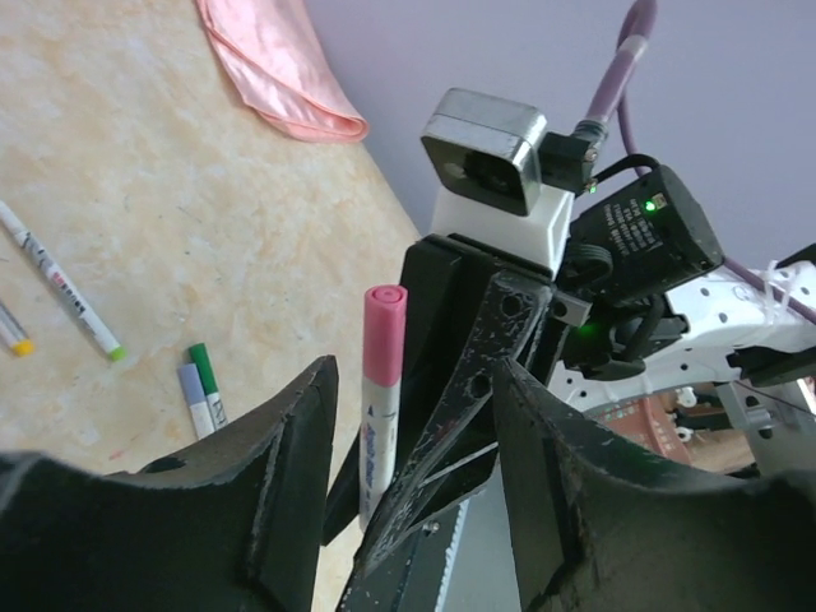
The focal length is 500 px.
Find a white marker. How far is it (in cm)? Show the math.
Pixel: (384, 321)
Endpoints: (362, 407), (398, 409)
Apparent size = sqrt((398 - 362)^2 + (409 - 407)^2) = 36 px
Actual size ≈ 1.1 cm
Depth = focal length * actual size / apparent size = 500 * 1.1 / 36 = 15.3 cm
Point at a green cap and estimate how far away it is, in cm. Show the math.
Pixel: (196, 351)
Endpoints: (195, 344), (211, 393)
Apparent size = sqrt((211 - 195)^2 + (393 - 344)^2) = 52 px
Actual size ≈ 4.0 cm
Depth = focal length * actual size / apparent size = 500 * 4.0 / 52 = 38.5 cm
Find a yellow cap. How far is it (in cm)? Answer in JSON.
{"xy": [21, 349], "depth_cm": 29.2}
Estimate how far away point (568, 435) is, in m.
0.087
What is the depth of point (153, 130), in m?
0.436
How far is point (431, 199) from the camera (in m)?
0.832
